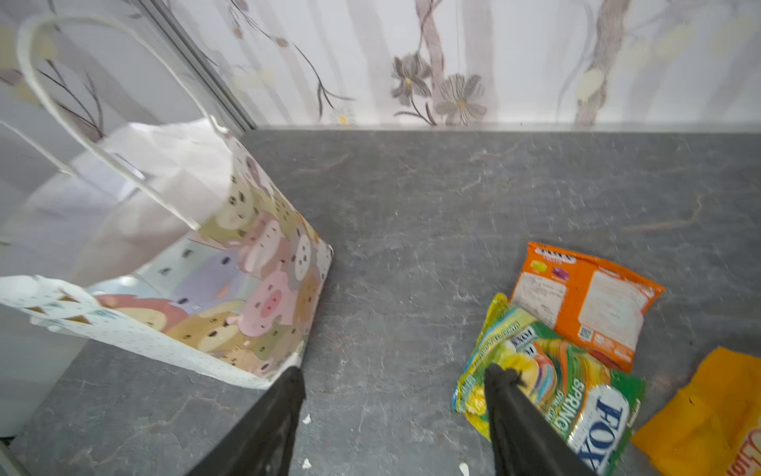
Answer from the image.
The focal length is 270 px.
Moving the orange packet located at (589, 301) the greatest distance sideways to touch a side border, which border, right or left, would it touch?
Left
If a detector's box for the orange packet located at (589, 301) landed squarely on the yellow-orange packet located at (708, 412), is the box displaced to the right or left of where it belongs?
Right
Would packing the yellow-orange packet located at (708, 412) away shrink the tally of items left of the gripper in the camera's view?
No
